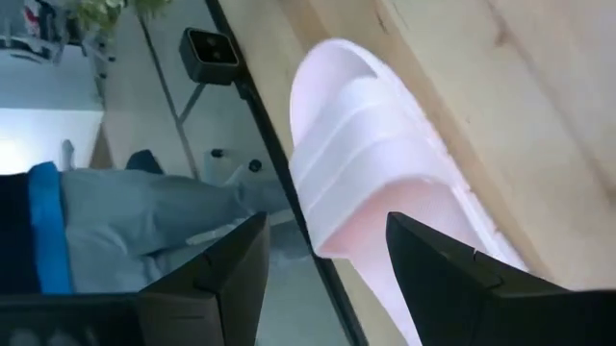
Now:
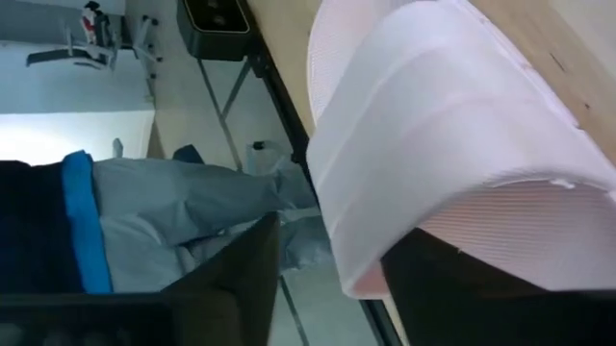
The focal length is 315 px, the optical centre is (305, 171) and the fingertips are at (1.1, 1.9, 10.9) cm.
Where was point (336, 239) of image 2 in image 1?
[312, 216]
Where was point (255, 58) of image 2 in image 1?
[241, 84]
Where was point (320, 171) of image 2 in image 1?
[300, 173]
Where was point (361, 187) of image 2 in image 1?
[329, 181]
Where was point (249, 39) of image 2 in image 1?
[238, 70]
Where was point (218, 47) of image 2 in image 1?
[214, 75]
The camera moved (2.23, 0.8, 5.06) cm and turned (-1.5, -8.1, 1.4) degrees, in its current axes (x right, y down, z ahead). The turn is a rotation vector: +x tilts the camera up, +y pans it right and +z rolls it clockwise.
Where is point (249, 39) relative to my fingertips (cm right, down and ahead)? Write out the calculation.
In image 1: (238, 70)
Lens distortion: small
Corrected for the turn = (238, 70) rotated by (1.5, 8.1, -1.4) degrees = (281, 64)
Shift in x = 281 - 249 = 32 px
Pixels from centre = 281 - 305 = -24 px
Depth = (focal length × move right - pixels from centre × move ahead) / shift = (315 × 2.23 - (-24) × 5.06) / 32 = (702.45 - (-121.44)) / 32 = 823.89 / 32 = 25.7 cm
Right of the camera = (x - centre x) × depth / focal length = (249 - 305) × 25.7 / 315 = -4.6 cm
Down from the camera = (y - centre y) × depth / focal length = (39 - 171) × 25.7 / 315 = -10.8 cm
Offset = (right, down, depth) - fingertips = (-4.6, -10.8, 25.7) - (1.1, 1.9, 10.9) = (-5.7, -12.7, 14.8) cm
If I closed now, would that point be between the fingertips? no
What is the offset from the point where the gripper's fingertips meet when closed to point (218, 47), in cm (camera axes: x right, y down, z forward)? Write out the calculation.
In image 1: (214, 75)
Lens distortion: small
Corrected for the turn = (214, 75) rotated by (1.5, 8.1, -1.4) degrees = (258, 71)
Shift in x = 258 - 218 = 40 px
Pixels from centre = 258 - 305 = -47 px
Depth = (focal length × move right - pixels from centre × move ahead) / shift = (315 × 2.23 - (-47) × 5.06) / 40 = (702.45 - (-237.82)) / 40 = 940.27 / 40 = 23.5 cm
Right of the camera = (x - centre x) × depth / focal length = (218 - 305) × 23.5 / 315 = -6.5 cm
Down from the camera = (y - centre y) × depth / focal length = (47 - 171) × 23.5 / 315 = -9.3 cm
Offset = (right, down, depth) - fingertips = (-6.5, -9.3, 23.5) - (1.1, 1.9, 10.9) = (-7.6, -11.2, 12.6) cm
If I closed now, would that point be between the fingertips? no
